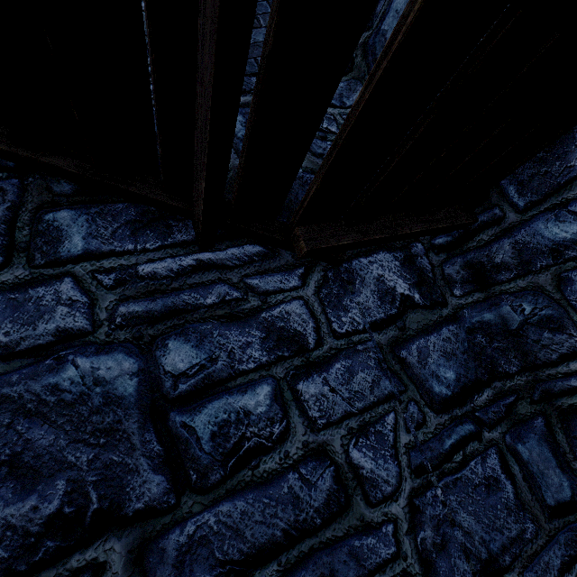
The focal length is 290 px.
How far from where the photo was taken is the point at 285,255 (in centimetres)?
198

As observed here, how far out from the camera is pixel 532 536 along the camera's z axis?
175 cm

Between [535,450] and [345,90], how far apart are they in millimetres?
3457

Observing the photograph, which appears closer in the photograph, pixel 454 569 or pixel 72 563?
pixel 72 563

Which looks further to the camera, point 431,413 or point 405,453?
point 431,413

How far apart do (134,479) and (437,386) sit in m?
1.83

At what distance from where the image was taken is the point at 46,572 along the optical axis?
3.59ft

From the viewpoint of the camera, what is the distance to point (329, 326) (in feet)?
6.15

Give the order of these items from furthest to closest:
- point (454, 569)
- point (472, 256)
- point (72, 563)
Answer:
point (472, 256) > point (454, 569) > point (72, 563)

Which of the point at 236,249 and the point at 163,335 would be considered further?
the point at 236,249

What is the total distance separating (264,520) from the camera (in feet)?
4.49

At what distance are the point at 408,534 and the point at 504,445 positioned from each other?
937 millimetres

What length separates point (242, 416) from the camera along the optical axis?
151 cm

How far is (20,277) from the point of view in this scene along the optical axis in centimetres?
144

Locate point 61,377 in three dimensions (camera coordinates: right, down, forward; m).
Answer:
(-1.05, 0.41, 1.34)

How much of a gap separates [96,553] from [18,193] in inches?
70.6

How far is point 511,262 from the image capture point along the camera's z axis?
7.14 feet

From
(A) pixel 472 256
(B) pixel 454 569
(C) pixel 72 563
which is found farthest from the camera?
(A) pixel 472 256

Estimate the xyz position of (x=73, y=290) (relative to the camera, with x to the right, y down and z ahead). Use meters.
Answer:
(-1.11, 0.01, 1.49)

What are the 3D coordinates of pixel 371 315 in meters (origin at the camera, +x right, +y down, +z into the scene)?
(0.58, 0.19, 2.01)

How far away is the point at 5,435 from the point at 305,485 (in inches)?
53.2

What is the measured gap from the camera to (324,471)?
153 centimetres

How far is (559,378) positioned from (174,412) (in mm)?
2528
